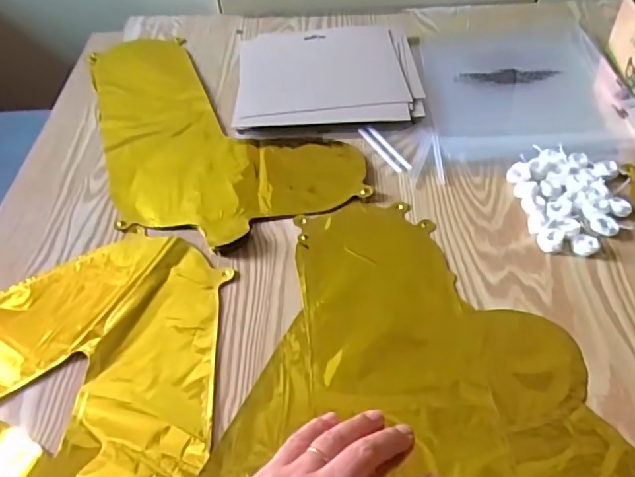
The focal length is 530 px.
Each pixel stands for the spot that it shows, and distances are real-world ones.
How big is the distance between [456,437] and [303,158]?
319 millimetres

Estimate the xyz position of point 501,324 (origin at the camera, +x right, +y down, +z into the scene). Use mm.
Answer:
(142, 66, 409)

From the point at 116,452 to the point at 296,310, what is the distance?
16.4 centimetres

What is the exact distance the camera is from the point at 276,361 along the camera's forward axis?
40.4 centimetres

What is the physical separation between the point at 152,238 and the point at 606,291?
1.304ft

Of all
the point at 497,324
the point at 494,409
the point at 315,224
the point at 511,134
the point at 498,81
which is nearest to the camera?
the point at 494,409

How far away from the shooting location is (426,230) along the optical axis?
484 mm

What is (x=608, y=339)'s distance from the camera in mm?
399

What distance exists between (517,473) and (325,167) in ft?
1.075

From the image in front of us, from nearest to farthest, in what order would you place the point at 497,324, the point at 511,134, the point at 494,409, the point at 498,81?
the point at 494,409, the point at 497,324, the point at 511,134, the point at 498,81

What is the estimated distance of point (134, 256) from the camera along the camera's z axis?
0.482 metres

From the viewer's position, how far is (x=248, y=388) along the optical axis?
390 mm

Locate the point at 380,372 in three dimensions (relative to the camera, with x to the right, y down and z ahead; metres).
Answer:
(0.046, 0.098, 0.388)

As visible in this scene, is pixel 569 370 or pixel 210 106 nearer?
pixel 569 370

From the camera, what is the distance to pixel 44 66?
111.2cm

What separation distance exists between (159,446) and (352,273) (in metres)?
0.198

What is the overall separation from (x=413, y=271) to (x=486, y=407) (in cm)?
12.9

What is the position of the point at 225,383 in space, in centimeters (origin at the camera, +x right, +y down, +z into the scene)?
(-6.8, 10.7, 39.3)

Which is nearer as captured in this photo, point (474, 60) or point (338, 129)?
point (338, 129)

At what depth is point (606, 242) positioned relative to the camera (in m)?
0.461

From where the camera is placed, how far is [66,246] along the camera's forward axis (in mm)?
497

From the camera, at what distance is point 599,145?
1.828 feet

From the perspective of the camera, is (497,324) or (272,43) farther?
(272,43)
